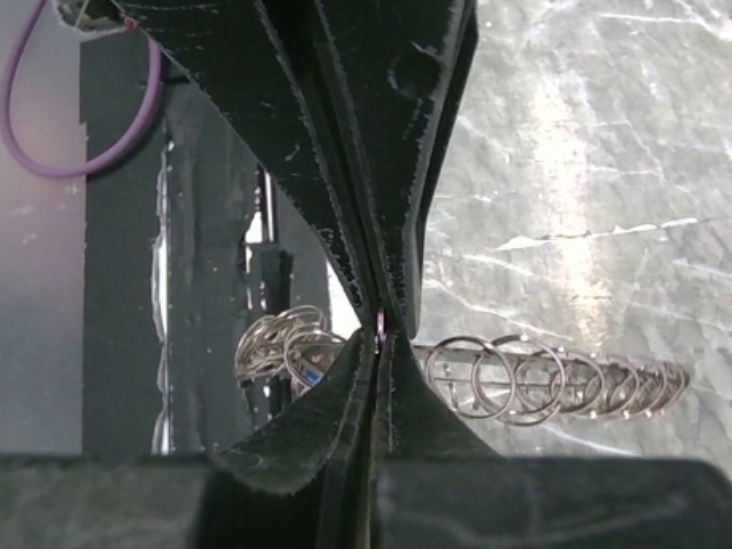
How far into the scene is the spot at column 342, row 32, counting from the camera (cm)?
Approximately 8.6 cm

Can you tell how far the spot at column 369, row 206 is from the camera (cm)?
Approximately 11.9 cm

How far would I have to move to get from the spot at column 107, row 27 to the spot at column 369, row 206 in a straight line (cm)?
Approximately 41.0 cm

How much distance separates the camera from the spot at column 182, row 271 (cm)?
Approximately 39.2 cm

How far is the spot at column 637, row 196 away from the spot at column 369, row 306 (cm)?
Approximately 26.1 cm

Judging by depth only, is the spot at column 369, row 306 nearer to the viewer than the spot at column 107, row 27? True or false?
True

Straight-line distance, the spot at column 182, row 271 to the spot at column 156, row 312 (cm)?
Approximately 2.9 cm

